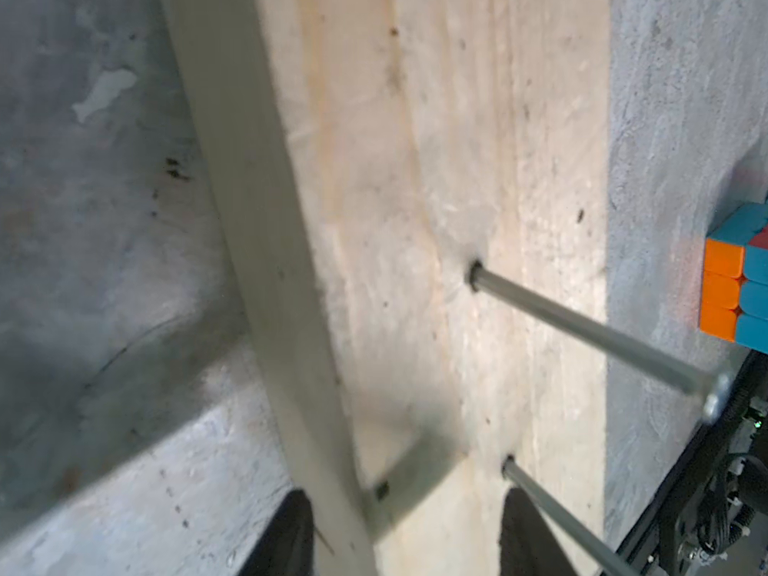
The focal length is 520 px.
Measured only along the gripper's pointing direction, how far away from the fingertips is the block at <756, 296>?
5.9 inches
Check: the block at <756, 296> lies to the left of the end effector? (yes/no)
No
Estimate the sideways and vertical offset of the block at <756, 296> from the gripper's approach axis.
6.9 inches to the right, 2.5 inches down
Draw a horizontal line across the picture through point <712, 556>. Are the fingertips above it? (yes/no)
Yes
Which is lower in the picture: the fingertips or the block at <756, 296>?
The fingertips
